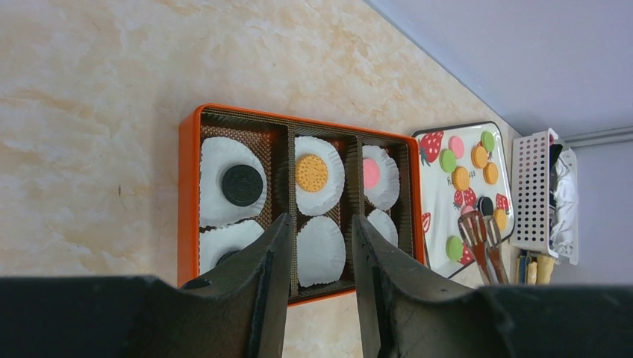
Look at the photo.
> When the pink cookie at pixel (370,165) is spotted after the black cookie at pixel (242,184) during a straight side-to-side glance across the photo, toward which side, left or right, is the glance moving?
Right
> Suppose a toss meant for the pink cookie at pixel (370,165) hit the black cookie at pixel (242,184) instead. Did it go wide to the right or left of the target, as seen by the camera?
Left
